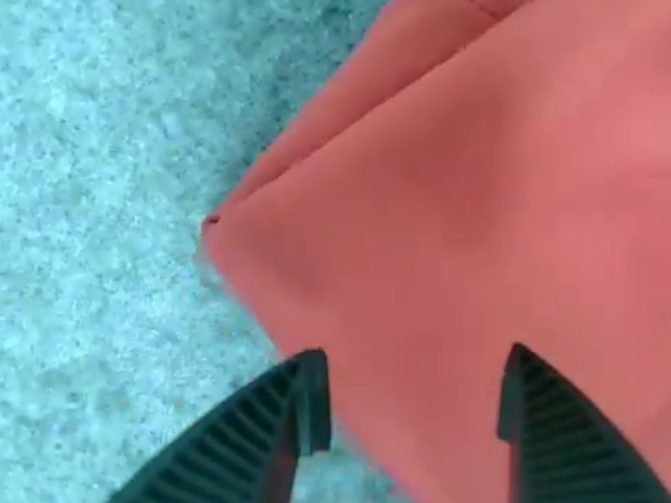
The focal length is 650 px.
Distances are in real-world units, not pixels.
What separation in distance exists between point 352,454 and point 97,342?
8.1 centimetres

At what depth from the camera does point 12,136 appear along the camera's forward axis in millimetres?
179

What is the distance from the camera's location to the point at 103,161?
179mm

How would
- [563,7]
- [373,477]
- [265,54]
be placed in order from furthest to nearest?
[373,477] > [265,54] > [563,7]

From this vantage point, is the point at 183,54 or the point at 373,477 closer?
the point at 183,54

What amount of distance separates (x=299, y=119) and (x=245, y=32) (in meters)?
0.025

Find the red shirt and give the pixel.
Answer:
(560, 173)

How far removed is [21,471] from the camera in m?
0.202

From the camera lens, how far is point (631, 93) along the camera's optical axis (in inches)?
5.92

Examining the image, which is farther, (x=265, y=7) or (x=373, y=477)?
(x=373, y=477)

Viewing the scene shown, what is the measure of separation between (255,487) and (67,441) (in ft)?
0.416

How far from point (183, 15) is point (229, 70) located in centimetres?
1.7

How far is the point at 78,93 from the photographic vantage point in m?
0.175

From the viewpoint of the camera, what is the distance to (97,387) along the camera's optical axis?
0.194 meters

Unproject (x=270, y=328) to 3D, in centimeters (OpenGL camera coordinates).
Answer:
(-1.7, -2.0, -17.2)

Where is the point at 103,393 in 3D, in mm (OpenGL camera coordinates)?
(-67, -41, -194)

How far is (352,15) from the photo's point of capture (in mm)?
166

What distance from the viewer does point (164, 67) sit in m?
0.172
